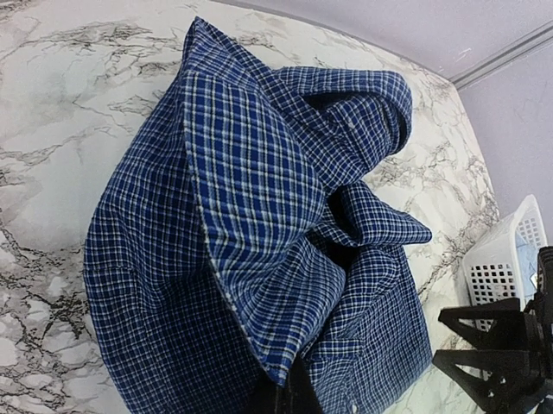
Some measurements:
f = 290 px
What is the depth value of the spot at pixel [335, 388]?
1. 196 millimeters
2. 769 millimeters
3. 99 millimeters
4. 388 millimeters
1
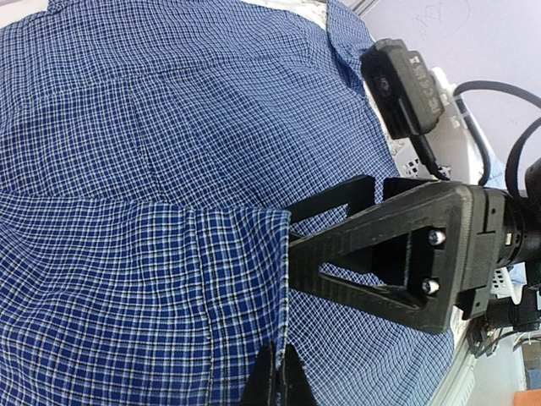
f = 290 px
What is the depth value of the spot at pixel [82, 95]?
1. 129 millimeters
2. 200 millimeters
2
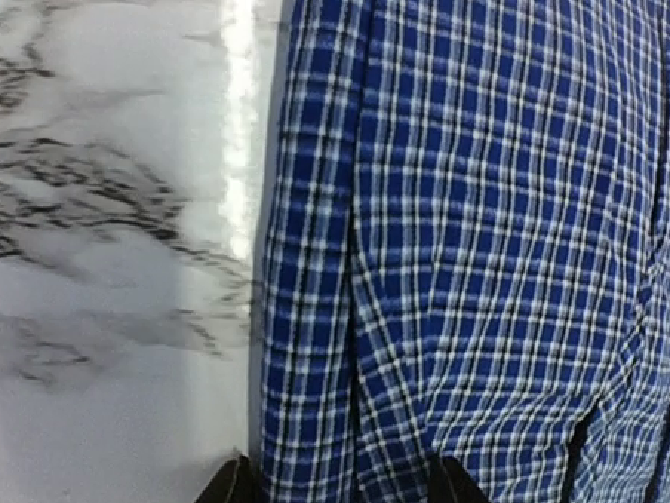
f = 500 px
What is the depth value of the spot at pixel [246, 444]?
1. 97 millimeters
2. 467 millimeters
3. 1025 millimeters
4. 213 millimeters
1
